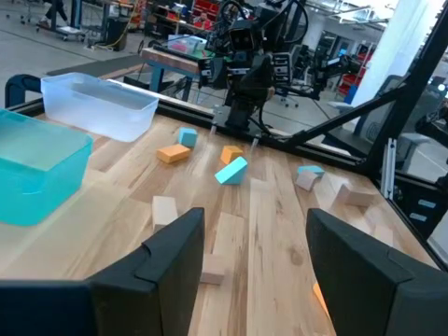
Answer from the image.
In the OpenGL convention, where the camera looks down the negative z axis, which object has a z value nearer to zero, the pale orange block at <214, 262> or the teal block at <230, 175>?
the pale orange block
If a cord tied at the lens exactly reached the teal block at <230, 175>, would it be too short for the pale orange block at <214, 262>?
no
